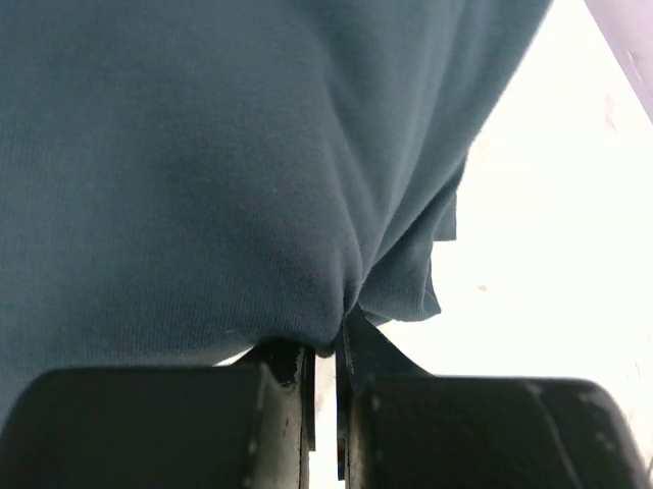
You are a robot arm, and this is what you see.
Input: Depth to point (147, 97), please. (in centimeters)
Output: 10.6 cm.
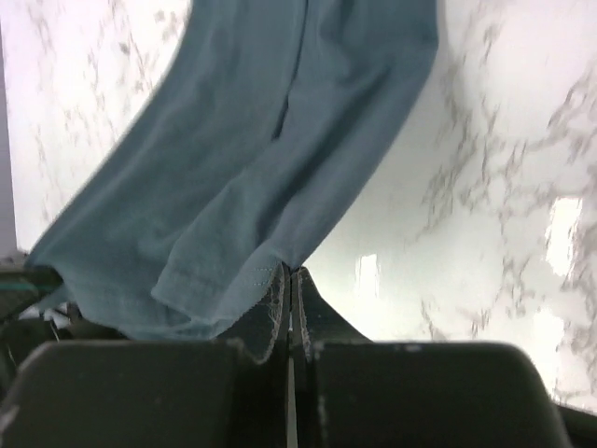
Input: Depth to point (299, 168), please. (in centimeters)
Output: 27.5 cm.
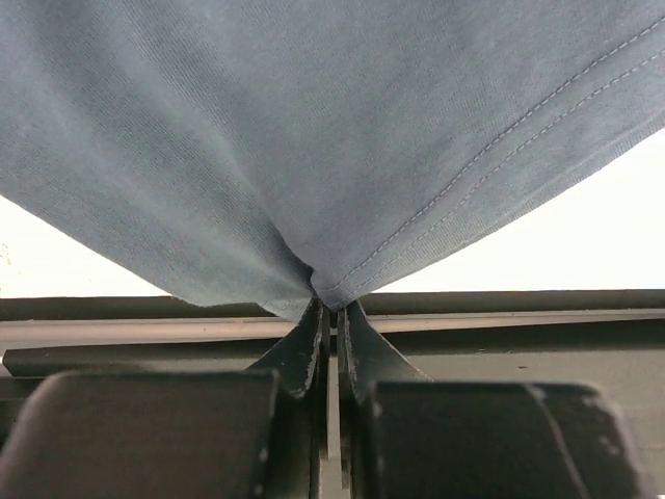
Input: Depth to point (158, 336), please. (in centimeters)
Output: 15.2 cm.
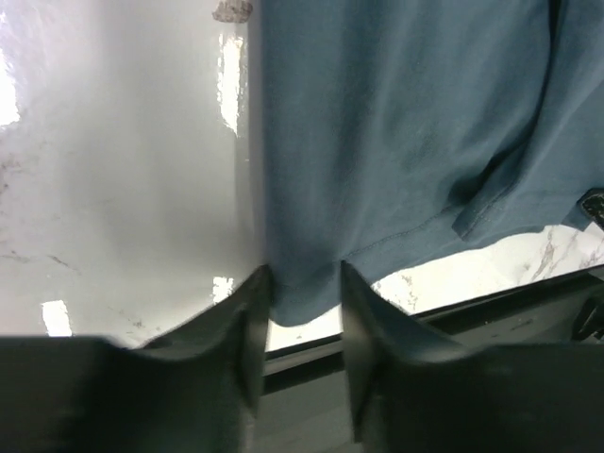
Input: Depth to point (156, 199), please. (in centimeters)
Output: 11.7 cm.
